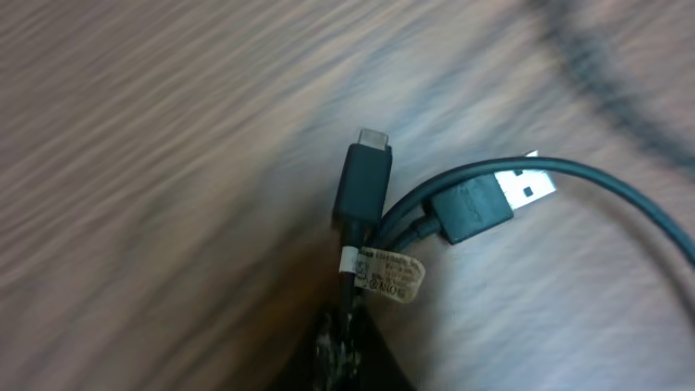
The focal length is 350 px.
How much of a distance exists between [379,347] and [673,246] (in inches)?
3.35

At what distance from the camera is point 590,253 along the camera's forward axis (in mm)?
94

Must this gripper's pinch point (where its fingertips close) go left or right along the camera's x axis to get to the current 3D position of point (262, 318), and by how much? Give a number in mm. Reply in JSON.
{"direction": "left", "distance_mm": 23}

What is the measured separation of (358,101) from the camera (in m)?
0.101

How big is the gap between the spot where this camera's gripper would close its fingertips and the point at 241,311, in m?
0.030

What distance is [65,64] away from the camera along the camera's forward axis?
0.357ft

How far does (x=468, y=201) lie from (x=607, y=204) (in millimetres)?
39

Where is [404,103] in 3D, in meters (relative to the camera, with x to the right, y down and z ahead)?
(0.016, -0.026, 0.100)

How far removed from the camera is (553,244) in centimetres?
9.5

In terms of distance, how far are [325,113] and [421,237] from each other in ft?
0.145

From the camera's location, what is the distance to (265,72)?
10.4 cm

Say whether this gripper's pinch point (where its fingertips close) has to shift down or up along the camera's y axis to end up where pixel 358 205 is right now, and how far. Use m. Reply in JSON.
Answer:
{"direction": "up", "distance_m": 0.031}

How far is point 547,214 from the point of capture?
95 millimetres

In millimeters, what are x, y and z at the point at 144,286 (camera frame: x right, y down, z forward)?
(-59, 26, 102)

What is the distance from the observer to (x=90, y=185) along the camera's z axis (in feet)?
0.346

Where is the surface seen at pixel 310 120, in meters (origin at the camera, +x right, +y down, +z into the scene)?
(-0.011, -0.022, 0.102)

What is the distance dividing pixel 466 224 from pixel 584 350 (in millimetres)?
46

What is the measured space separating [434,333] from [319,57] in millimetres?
85

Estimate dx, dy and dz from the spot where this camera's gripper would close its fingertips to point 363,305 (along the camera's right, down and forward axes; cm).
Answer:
(0.5, -0.6, -0.5)

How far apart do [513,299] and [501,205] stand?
2.6 cm

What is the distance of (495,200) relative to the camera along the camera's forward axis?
0.092 metres

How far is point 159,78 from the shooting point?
0.106 meters
